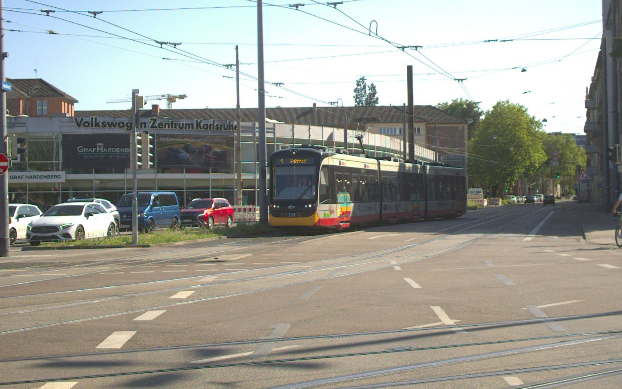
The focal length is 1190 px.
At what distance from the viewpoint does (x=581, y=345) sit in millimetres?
11685

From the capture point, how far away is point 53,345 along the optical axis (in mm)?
11920

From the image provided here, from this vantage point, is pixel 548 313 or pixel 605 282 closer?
pixel 548 313

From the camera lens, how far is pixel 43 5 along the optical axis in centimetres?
2695

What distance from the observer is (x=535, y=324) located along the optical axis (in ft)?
43.6

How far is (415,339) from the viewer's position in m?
12.1

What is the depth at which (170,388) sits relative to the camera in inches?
361

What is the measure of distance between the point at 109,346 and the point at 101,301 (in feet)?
17.1

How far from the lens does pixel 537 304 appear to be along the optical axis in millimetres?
15641

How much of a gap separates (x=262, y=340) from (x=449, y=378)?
311cm

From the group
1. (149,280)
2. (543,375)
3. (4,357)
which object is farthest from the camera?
(149,280)

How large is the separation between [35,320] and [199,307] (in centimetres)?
224

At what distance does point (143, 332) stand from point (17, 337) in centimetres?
134

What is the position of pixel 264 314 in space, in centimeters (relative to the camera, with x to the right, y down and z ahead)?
(-56, 145, 1446)

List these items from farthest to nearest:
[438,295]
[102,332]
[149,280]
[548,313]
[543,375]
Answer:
[149,280]
[438,295]
[548,313]
[102,332]
[543,375]

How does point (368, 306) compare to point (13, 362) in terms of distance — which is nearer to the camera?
point (13, 362)

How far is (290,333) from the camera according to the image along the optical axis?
12799 mm

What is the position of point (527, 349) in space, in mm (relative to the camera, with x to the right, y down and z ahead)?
(2050, 1459, 11306)

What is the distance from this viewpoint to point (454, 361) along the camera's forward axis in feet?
34.7

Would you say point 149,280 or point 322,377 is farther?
point 149,280

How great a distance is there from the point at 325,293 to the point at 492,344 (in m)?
5.95

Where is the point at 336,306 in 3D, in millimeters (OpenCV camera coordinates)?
(327, 1433, 15324)

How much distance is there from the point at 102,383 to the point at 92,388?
0.95 feet
